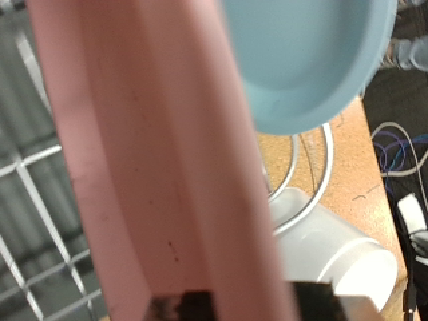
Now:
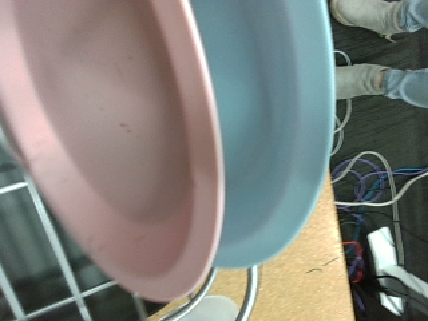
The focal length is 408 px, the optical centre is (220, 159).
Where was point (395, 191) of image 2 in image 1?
[417, 159]
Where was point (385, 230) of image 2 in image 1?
[412, 196]
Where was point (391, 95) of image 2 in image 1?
[402, 65]
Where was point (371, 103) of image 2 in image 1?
[384, 77]
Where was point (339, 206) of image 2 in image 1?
hidden
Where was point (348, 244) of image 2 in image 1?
hidden
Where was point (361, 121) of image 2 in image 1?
[377, 94]
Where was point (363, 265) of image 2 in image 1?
hidden
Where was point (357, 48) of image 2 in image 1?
hidden
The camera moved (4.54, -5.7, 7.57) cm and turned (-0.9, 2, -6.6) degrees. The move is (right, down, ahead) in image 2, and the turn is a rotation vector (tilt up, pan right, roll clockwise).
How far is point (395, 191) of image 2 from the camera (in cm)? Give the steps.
Same point in image 1: (417, 159)
Lens distortion: small
Corrected for the turn = (417, 159) rotated by (0.9, -2, 6.6) degrees = (399, 174)
Shift in y = 174 - 191 = -17 px
Pixels from centre = 174 - 159 = 15 px
Depth = (focal length · move down - pixels from centre · move ahead) / shift = (408 · (-5.7) - 15 · 7.57) / (-17) = (-2325.6 - 113.55) / (-17) = -2439.15 / (-17) = 143.5 cm
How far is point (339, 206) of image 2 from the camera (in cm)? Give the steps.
Same point in image 1: hidden, so can't triangulate
Estimated depth ≈ 135.0 cm
